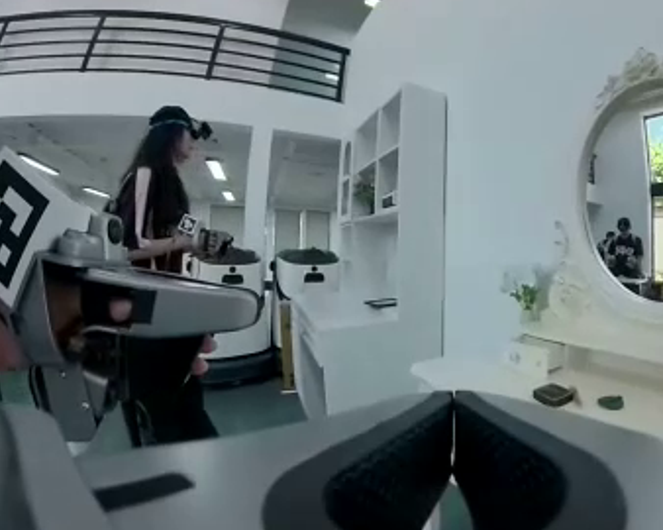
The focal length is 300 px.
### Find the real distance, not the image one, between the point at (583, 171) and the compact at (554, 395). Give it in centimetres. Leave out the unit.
61.7

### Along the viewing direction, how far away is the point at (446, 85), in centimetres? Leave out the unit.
130.6

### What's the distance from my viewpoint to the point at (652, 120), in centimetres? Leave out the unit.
39.3

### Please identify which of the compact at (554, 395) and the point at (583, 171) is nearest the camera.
compact at (554, 395)

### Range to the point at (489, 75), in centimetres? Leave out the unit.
98.1

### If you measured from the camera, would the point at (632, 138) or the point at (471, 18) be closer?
point at (632, 138)

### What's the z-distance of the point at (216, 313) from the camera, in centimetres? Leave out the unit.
18.9

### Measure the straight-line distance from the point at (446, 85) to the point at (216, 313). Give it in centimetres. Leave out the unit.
160.0

